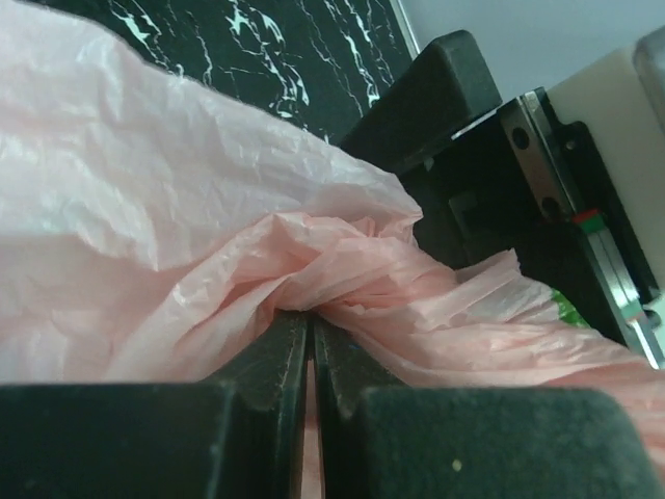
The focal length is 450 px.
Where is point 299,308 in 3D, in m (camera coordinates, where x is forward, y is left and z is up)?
(0.120, 0.009, -0.016)

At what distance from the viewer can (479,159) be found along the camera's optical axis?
14.4 cm

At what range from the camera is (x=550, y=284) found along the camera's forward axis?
0.127m

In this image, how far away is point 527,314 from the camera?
0.123 meters

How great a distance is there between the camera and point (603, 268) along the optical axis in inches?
4.40

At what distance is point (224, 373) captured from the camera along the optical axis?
0.083m

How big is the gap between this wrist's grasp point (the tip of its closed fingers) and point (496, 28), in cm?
56.5

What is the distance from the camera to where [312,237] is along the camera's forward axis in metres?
0.109

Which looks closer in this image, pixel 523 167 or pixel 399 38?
pixel 523 167

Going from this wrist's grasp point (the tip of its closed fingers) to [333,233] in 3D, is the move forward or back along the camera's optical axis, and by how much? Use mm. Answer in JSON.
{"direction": "back", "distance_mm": 42}

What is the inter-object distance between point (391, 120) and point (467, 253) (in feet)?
0.188

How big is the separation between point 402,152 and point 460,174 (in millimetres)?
30

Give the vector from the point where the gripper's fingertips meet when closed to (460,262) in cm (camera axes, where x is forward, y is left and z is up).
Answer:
(1.5, -5.4, 1.4)

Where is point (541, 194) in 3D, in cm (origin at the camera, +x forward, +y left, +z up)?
(12.2, -5.6, 1.5)

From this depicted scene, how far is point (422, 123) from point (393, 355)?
61 mm

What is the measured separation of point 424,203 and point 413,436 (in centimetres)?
14.2

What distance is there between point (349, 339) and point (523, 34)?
595 millimetres

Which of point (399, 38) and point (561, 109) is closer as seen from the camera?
point (561, 109)

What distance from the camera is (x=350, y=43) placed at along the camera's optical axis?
1.482ft

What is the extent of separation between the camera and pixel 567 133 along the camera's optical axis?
11.6 cm

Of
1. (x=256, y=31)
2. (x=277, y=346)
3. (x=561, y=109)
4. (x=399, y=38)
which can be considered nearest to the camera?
(x=277, y=346)

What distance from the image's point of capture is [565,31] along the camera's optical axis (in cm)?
54.9

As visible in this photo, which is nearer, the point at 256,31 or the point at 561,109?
the point at 561,109

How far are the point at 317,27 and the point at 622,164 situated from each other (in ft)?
1.181

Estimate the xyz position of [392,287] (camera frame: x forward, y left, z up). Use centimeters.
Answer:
(11.2, -1.5, -0.9)

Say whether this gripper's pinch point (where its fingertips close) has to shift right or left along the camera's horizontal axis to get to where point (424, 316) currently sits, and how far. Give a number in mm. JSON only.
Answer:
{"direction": "right", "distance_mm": 30}

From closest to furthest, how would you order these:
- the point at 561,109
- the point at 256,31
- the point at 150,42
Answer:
the point at 561,109
the point at 150,42
the point at 256,31
